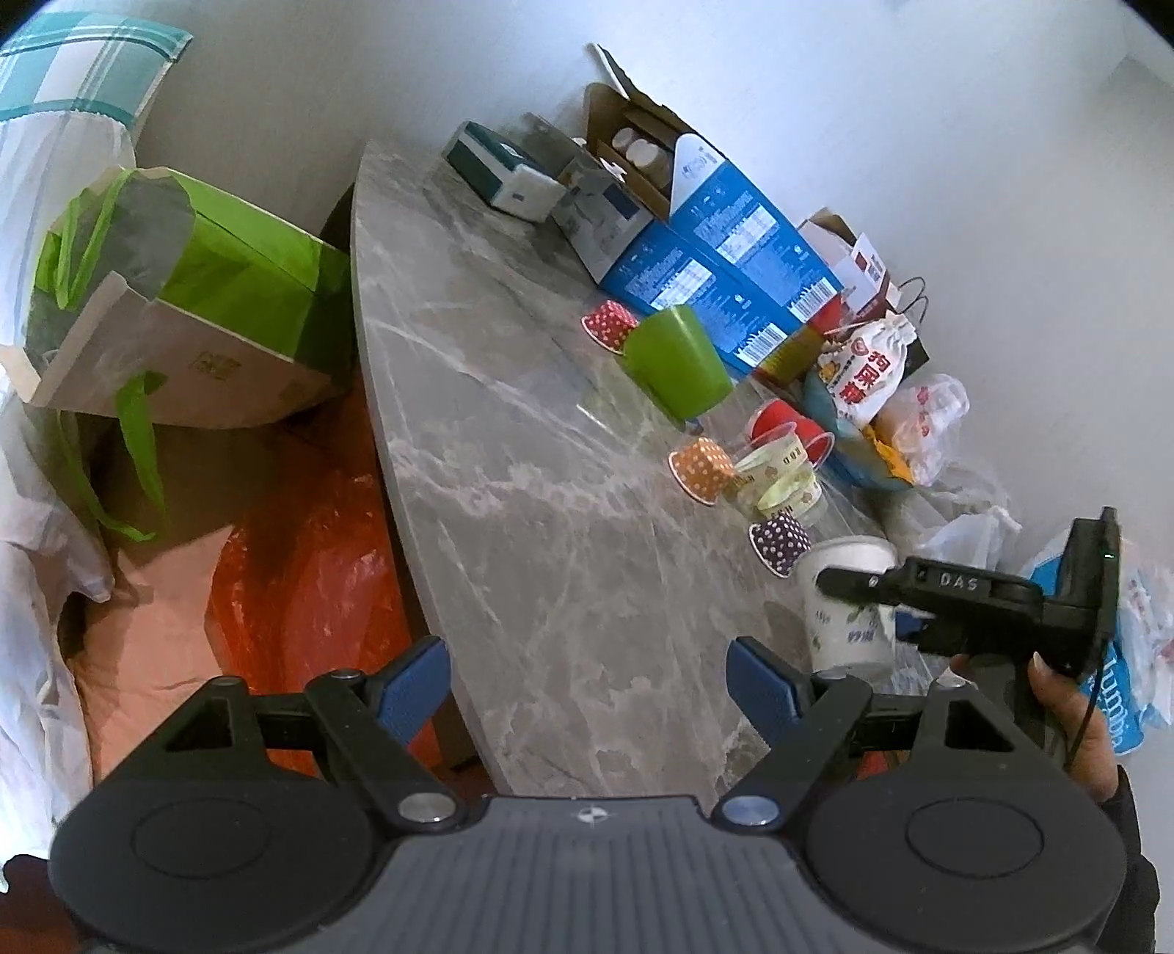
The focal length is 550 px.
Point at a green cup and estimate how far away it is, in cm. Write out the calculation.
Position in the image: (670, 356)
Edges: (648, 317), (701, 413)
Apparent size = √((701 - 648)² + (413 - 317)²) = 110 px
True size ≈ 9.4 cm
Depth = focal length · true size / apparent size = 550 · 9.4 / 110 = 47.0 cm
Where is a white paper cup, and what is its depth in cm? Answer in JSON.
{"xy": [850, 641], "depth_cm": 28.3}
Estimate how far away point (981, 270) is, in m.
0.908
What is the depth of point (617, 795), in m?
0.192
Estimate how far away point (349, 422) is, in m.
0.483
